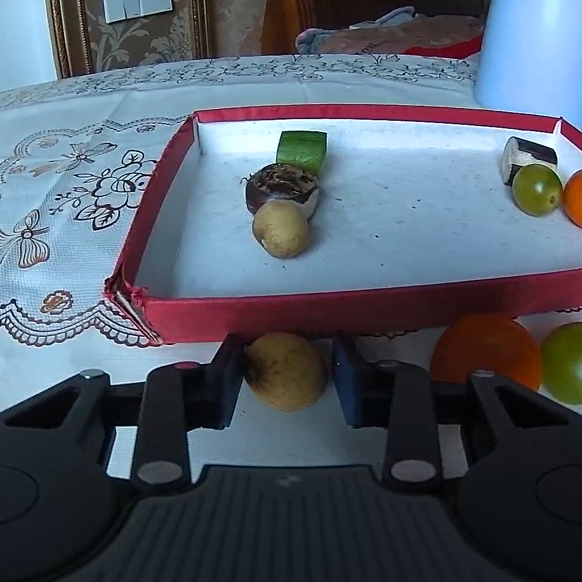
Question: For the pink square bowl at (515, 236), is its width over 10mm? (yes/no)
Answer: I can't find the pink square bowl in this picture.

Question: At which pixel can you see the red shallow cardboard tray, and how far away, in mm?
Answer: (408, 314), 168mm

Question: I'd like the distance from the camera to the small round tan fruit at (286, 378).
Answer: 136mm

